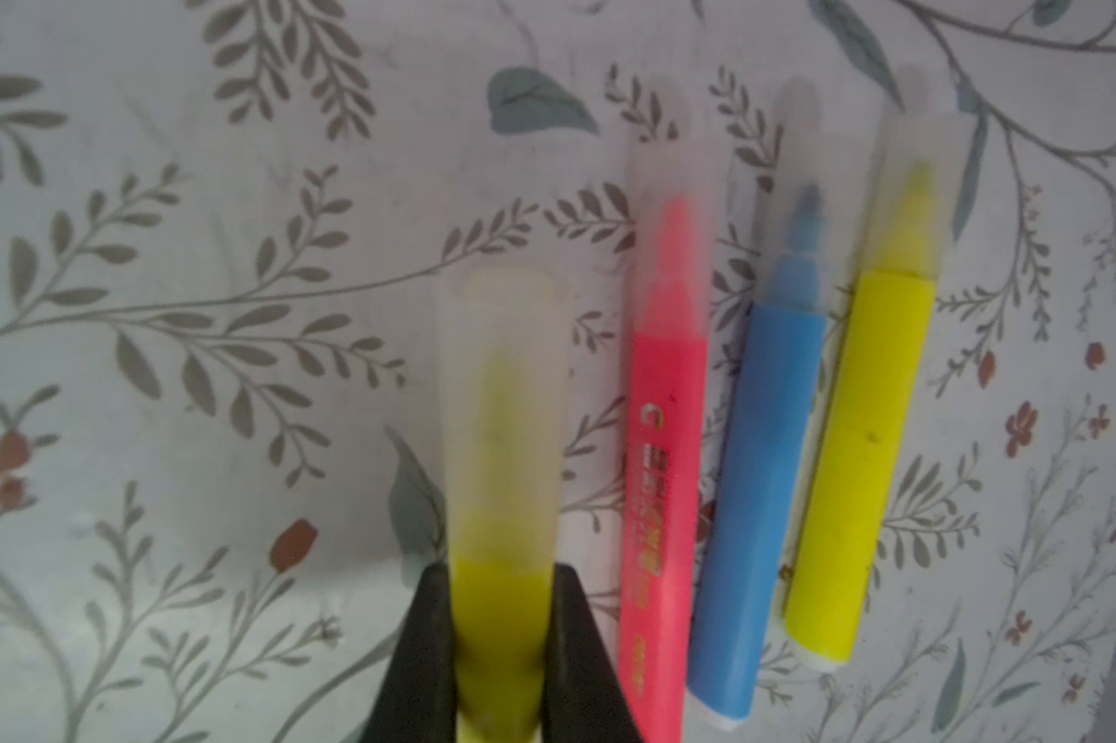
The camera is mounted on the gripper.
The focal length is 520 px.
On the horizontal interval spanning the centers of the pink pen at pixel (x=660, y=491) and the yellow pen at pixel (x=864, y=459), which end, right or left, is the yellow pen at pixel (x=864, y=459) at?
right

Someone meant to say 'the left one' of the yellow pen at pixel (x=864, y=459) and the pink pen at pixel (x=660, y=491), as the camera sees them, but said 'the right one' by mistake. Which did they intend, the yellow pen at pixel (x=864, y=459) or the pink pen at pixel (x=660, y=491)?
the pink pen

